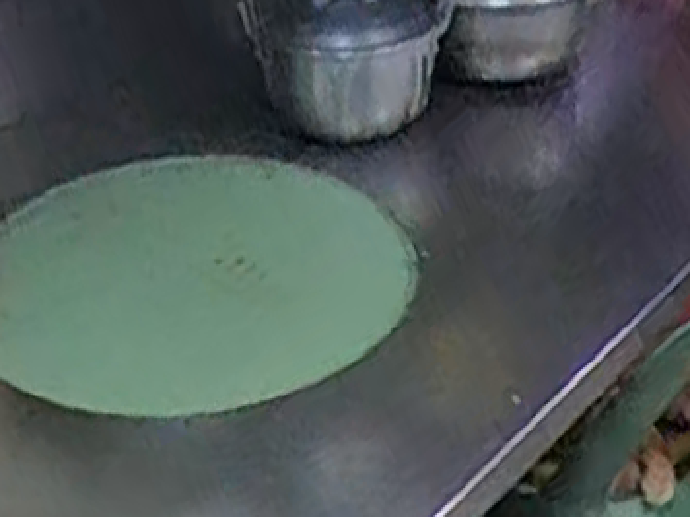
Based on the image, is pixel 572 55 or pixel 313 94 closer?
pixel 313 94

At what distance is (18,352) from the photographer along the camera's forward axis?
1.21 m

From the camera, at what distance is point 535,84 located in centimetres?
136.5

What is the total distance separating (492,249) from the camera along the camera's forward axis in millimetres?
1414

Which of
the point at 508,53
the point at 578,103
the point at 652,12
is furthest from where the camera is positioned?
the point at 652,12

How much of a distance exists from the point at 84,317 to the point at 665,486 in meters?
0.65

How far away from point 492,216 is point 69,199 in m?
0.48

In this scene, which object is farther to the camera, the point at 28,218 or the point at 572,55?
the point at 572,55

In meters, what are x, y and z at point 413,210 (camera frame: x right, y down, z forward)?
(0.072, -0.051, 1.273)

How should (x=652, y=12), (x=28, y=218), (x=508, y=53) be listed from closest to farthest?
(x=28, y=218), (x=508, y=53), (x=652, y=12)

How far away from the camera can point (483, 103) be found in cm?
130.6

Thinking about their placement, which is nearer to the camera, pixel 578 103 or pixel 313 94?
pixel 313 94

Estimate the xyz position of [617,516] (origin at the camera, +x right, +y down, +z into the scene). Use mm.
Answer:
(286, 271, 1255)

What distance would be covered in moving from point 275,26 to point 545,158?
1.163 ft

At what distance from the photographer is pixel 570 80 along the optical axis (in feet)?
4.65

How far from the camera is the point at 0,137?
1.07m

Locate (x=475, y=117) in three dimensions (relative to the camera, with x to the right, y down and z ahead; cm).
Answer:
(14.1, -15.2, 129.4)

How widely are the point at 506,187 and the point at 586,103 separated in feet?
0.62

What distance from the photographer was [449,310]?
54.02 inches

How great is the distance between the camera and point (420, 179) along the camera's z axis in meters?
1.27

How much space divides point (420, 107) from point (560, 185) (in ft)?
1.00

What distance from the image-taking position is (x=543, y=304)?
1.57 m

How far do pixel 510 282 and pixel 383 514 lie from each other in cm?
32.2
